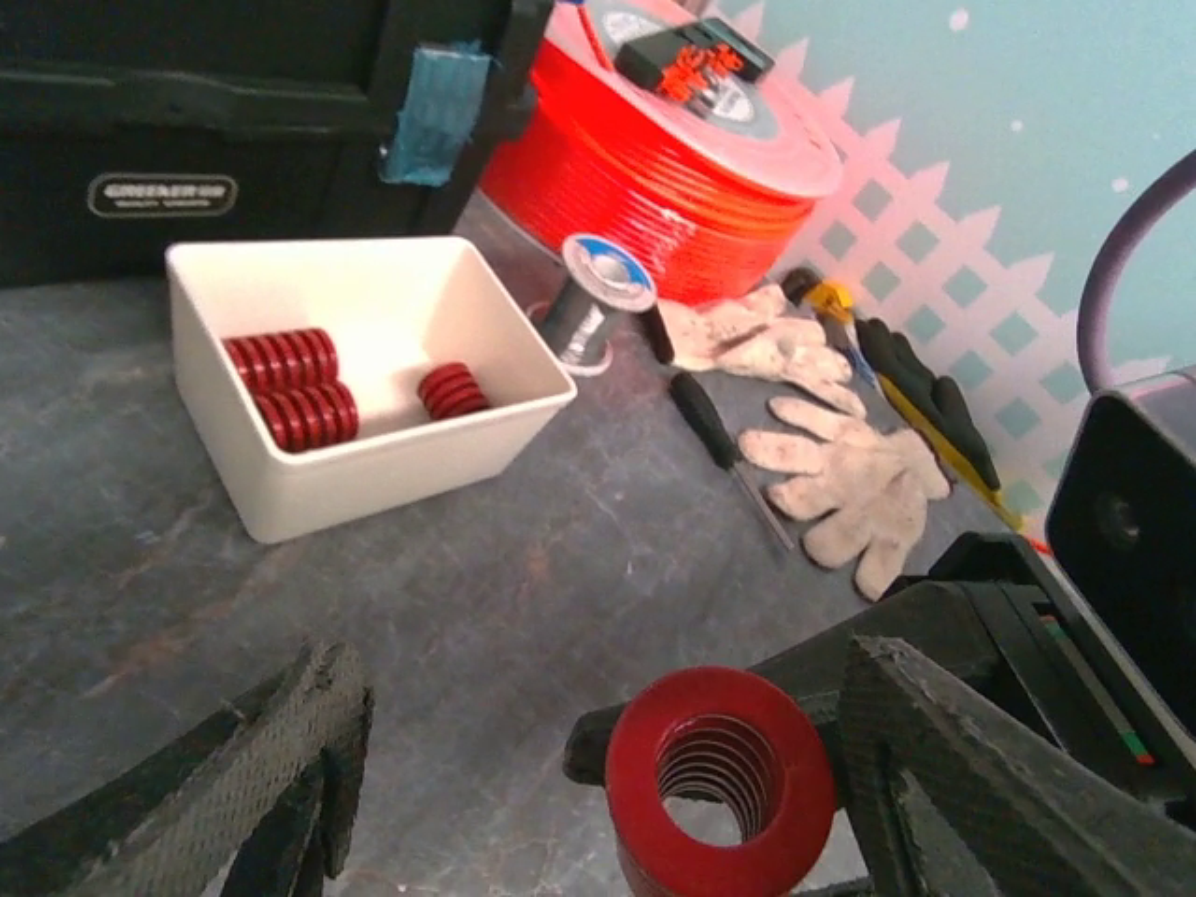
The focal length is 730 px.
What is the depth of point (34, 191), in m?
0.29
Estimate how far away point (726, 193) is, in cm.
51.6
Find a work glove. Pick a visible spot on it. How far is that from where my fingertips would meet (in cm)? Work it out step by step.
Where the fingertips would meet: pixel (615, 712), depth ≈ 9.5 cm
Work glove: pixel (869, 481), depth ≈ 57.7 cm
Ahead = object depth − fingertip depth = 57.7 − 9.5 = 48.2 cm
Right of the fingertips ≈ 20.6 cm
Down from the fingertips ≈ -1.4 cm
Distance = √(ahead² + right² + down²) = √(48.2² + 20.6² + (-1.4)²) = 52.4 cm
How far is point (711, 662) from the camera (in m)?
0.39
